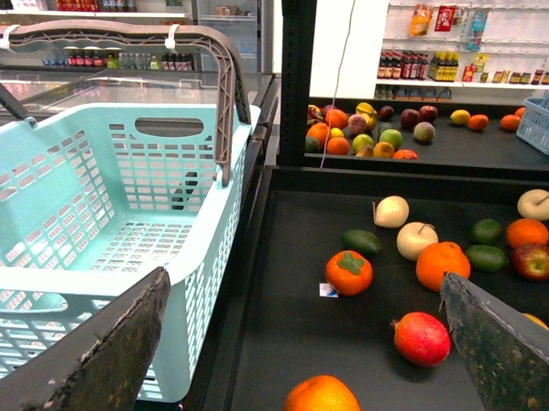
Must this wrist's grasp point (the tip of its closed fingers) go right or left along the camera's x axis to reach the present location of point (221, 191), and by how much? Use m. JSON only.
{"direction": "left", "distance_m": 0.050}

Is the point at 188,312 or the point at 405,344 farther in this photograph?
the point at 405,344

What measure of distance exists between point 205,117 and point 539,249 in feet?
2.29

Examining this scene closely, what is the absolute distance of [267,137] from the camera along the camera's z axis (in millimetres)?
979

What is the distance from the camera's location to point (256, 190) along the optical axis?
2.649 ft

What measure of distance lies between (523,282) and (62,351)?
82.5 cm

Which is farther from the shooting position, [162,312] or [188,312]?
[188,312]

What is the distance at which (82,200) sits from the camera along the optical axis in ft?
1.63

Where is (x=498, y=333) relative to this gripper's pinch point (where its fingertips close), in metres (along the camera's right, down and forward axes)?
(0.043, 0.007, -0.024)

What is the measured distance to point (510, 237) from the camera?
2.546 feet

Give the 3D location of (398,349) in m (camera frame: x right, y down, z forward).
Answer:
(0.196, 0.220, 0.536)

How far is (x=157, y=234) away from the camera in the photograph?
1.766 feet

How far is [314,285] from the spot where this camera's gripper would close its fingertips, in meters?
0.58

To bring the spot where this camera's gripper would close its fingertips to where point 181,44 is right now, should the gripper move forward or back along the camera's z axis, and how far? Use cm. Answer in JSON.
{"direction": "forward", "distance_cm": 17.1}

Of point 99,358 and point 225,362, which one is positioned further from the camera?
point 225,362

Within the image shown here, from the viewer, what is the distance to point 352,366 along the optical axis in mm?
516

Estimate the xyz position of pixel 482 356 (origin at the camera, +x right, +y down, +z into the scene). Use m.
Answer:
(0.051, 0.036, 0.083)

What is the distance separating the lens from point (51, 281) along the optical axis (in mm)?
178

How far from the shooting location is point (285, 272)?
68.9 cm

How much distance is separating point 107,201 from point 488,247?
0.75 m

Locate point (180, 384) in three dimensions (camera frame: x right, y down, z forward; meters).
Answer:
(-0.079, 0.146, 0.286)

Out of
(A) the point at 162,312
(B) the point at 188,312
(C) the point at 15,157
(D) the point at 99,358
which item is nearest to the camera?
(D) the point at 99,358

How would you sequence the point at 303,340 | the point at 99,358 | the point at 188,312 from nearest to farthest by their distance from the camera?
1. the point at 99,358
2. the point at 188,312
3. the point at 303,340

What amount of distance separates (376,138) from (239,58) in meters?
1.18

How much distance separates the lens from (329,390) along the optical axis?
0.41 metres

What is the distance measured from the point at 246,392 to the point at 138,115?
0.43 meters

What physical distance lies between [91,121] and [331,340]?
50.0cm
